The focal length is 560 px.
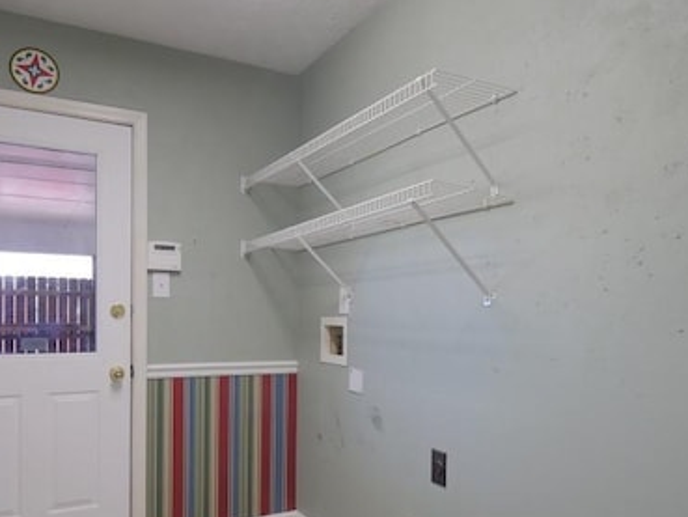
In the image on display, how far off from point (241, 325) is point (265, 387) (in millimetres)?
370

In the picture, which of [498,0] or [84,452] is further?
[84,452]

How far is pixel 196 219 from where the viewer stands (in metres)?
2.93

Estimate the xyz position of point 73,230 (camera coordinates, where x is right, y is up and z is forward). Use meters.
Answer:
(-1.27, 0.12, 2.62)

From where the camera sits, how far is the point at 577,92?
169cm

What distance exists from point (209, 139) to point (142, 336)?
1089mm

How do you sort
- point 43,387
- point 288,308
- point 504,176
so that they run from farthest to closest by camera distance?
1. point 288,308
2. point 43,387
3. point 504,176

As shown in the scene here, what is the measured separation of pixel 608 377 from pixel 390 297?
3.35 ft

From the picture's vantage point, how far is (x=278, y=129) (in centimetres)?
322

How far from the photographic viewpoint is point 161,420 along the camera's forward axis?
2.73 m

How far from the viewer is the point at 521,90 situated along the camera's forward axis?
1862mm

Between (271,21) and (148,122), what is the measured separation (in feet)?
2.53

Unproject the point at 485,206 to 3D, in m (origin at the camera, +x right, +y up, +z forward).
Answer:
(0.47, 0.16, 1.94)

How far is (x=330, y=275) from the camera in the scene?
265cm

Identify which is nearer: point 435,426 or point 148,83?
point 435,426

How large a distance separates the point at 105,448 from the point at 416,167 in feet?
6.37

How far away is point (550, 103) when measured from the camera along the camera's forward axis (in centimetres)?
176

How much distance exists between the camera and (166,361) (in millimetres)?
2780

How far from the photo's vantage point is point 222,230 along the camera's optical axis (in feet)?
9.85

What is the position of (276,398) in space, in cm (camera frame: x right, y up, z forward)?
(-38, -79, 305)

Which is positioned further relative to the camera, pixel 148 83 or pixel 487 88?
pixel 148 83

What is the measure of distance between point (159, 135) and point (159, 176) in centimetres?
21

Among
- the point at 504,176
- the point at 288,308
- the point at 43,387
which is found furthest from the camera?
the point at 288,308
